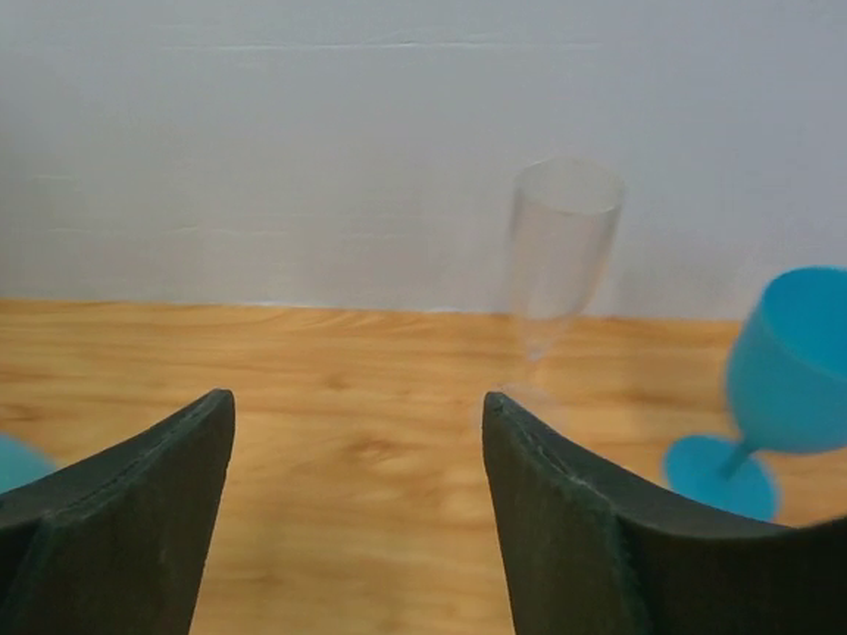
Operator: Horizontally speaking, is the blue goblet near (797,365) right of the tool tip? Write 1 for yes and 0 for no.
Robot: 1
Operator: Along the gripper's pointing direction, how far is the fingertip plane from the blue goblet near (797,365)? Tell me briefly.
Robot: About 8.0 centimetres along the axis.
